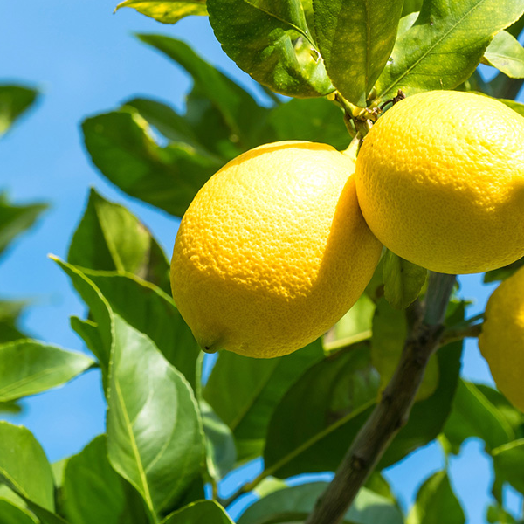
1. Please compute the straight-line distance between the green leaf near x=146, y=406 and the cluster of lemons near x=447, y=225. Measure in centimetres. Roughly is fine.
18
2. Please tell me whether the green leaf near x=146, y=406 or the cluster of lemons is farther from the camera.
green leaf
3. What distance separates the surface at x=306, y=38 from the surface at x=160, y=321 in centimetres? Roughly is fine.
20
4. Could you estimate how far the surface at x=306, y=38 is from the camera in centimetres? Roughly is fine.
49
